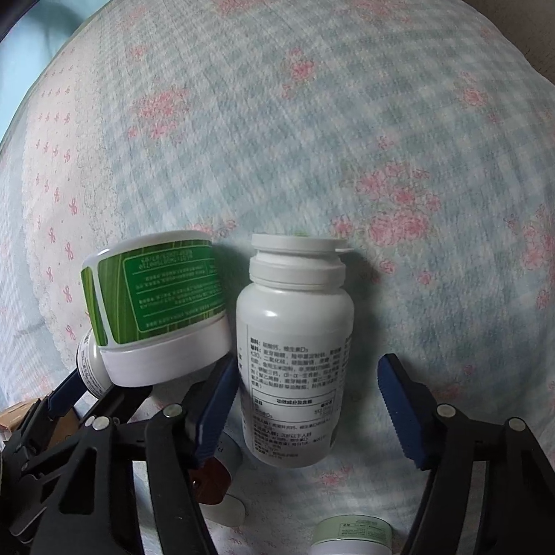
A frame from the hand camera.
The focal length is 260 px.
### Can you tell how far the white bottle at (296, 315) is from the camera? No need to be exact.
Roughly 9 centimetres

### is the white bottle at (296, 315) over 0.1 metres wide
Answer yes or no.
No

